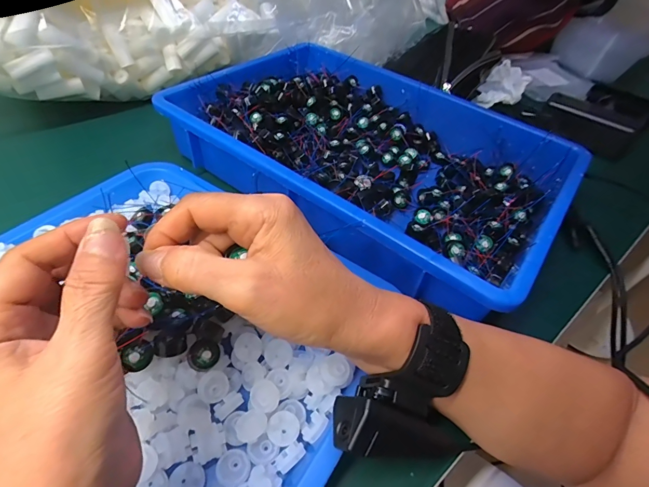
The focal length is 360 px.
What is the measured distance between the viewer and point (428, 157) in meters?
0.484

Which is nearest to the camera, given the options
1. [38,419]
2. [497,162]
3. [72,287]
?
[38,419]

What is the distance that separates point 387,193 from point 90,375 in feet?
1.144

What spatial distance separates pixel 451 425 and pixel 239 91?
449mm

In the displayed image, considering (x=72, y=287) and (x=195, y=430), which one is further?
(x=195, y=430)

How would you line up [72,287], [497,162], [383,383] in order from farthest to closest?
[497,162] → [383,383] → [72,287]

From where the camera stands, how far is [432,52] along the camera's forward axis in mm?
559

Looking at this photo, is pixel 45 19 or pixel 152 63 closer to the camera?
pixel 45 19

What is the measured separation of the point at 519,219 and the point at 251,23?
43.1 cm

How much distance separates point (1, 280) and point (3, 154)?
1.281 feet

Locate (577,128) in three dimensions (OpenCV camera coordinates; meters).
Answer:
(0.388, -0.177, 0.554)

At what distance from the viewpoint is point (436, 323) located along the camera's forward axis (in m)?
0.211

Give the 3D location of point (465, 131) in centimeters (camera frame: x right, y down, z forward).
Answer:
(17.3, -13.8, 44.4)

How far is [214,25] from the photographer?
1.576ft

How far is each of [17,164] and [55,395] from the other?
16.85 inches

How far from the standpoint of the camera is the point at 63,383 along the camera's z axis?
0.420 ft

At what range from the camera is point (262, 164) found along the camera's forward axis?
34.0 cm

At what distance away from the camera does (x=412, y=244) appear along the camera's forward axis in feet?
0.940

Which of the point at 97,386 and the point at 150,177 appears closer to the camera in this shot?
the point at 97,386

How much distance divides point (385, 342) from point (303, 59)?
1.564 feet

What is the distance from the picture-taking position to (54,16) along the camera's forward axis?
0.406m

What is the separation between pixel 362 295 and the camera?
0.636ft

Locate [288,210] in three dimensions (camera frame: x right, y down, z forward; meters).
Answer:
(-0.018, -0.017, 0.184)
